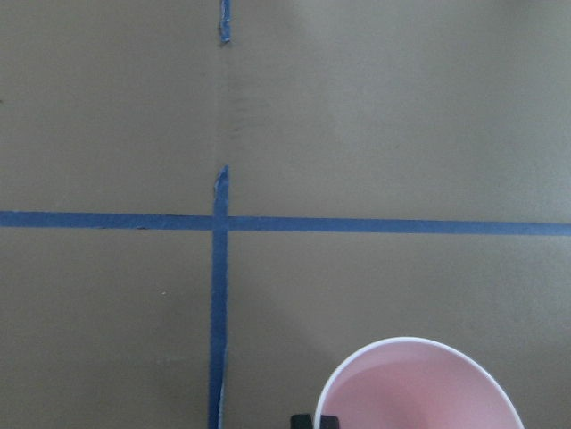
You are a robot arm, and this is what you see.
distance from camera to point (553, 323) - 289 millimeters
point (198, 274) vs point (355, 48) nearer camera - Point (198, 274)
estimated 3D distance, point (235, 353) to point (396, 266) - 121 millimeters
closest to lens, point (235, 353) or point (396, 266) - Point (235, 353)
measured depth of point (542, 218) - 319 millimeters
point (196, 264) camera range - 255 millimeters
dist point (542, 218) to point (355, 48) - 200 millimeters
